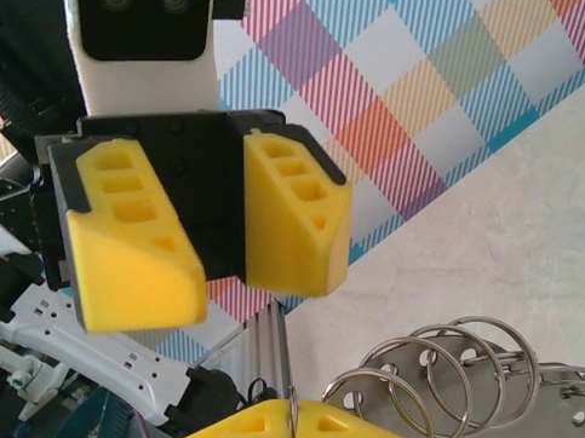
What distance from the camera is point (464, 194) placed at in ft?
2.239

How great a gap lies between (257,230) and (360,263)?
1.949 ft

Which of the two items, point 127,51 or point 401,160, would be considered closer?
point 127,51

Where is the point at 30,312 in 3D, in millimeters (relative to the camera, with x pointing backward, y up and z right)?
(-445, -90, -251)

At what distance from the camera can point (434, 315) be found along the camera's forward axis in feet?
1.803

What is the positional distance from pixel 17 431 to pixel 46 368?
3.279 metres

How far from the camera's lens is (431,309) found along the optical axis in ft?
1.841

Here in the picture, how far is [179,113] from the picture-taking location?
17.0 centimetres

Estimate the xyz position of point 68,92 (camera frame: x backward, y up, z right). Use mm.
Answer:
(-217, 57, -102)

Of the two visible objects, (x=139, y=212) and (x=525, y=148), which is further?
(x=525, y=148)

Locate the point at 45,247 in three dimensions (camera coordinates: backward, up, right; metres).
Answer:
(-0.166, -0.010, -0.087)

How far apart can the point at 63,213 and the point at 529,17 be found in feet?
2.488

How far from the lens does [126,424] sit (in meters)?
0.877

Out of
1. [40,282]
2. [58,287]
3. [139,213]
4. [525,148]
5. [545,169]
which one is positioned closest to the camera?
[139,213]

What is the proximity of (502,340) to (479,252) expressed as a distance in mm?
140

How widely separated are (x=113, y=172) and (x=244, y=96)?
595 mm

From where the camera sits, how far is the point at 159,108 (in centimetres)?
17.2

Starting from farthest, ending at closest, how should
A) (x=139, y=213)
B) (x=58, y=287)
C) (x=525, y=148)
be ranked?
(x=525, y=148) → (x=58, y=287) → (x=139, y=213)

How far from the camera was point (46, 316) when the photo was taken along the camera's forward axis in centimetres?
45.1

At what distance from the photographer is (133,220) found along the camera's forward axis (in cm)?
12.5

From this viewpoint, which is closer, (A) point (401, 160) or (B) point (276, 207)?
(B) point (276, 207)

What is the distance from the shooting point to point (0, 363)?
1283 millimetres

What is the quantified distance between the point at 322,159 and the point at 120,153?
0.214 ft
